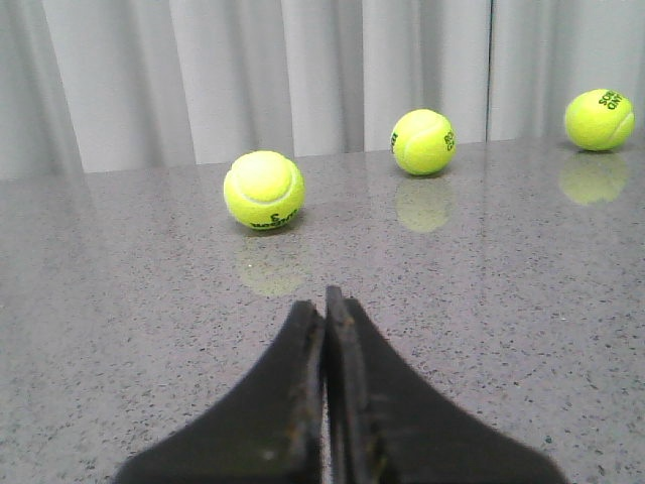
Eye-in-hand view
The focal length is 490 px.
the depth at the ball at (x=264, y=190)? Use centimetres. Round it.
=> 40 cm.
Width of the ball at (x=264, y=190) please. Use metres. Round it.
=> 0.07 m.
